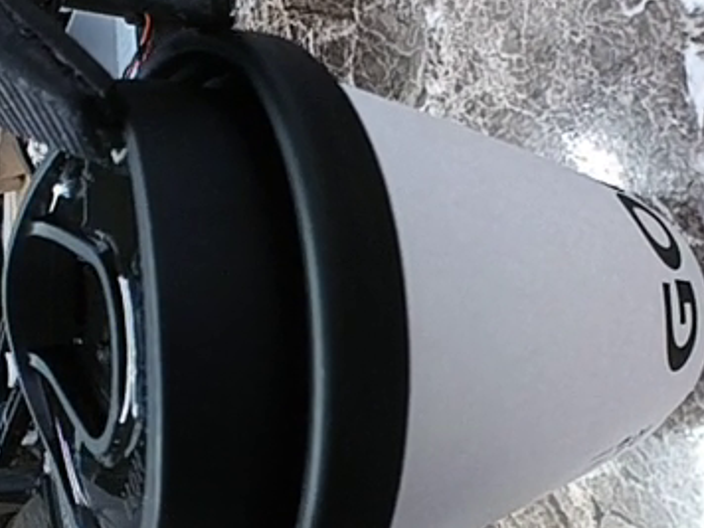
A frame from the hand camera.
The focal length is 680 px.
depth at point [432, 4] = 214 mm
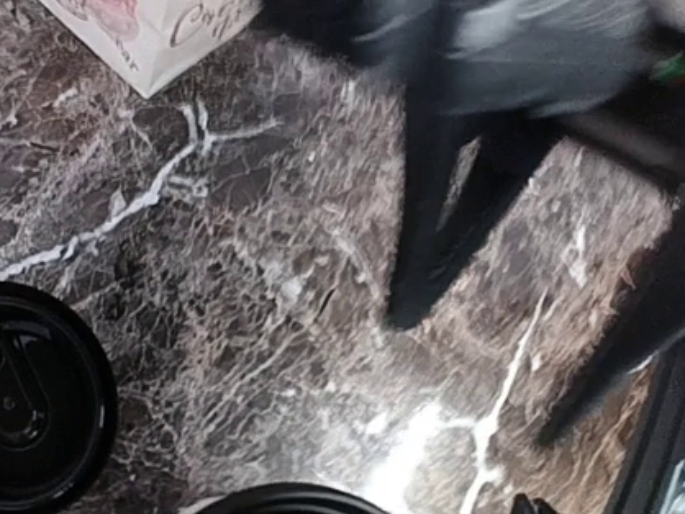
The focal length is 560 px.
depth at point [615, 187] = 413 mm
